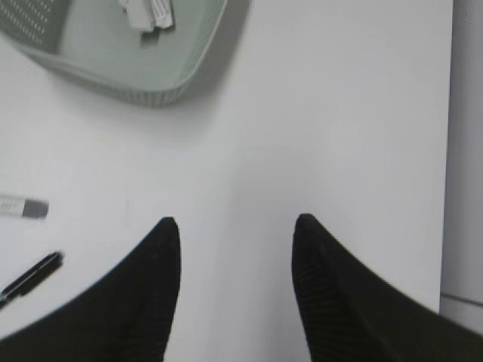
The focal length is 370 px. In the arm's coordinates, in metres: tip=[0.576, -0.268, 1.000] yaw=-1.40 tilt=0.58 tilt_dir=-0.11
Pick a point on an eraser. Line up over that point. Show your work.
Eraser: pixel (22, 205)
Spot straight below the gripper: (190, 225)
Gap right in the picture: about -0.135 m
Gap up in the picture: about 0.019 m
Picture right, in the arm's axes = (cos(yaw), sin(yaw)) = (cos(-1.40), sin(-1.40)) = (0.170, -0.985)
Picture up, in the arm's axes = (-sin(yaw), cos(yaw)) = (0.985, 0.170)
Move = gap right * picture right + gap up * picture up = -0.135 * (0.170, -0.985) + 0.019 * (0.985, 0.170) = (-0.004, 0.136) m
Target = tip + move = (0.576, -0.268) + (-0.004, 0.136) = (0.572, -0.132) m
Distance to move = sqrt((-0.004)^2 + 0.136^2) = 0.136 m
Lined up already (within 0.02 m)? 0.136 >= 0.02, so no
